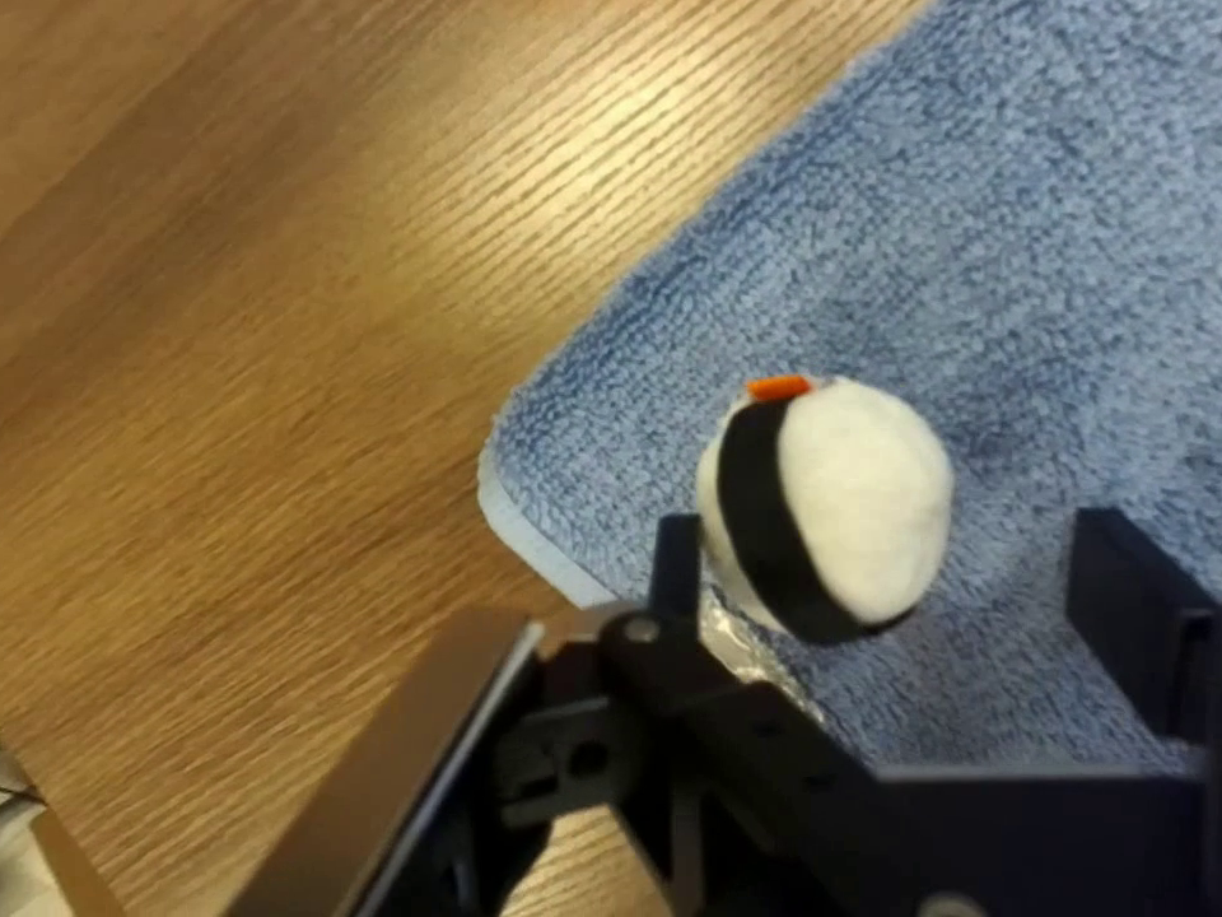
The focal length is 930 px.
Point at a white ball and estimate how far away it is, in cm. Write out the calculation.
Location: (871, 497)
Endpoints: (700, 460), (943, 556)
Span in pixels = sqrt((943 - 700)^2 + (556 - 460)^2) = 261 px
Actual span ≈ 4.3 cm
Depth = focal length * actual span / span in pixels = 930 * 4.3 / 261 = 15.3 cm
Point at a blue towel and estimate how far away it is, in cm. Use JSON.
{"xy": [1068, 280], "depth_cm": 16.4}
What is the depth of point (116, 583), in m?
0.24
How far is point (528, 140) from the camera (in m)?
0.20
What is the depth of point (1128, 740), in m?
0.18
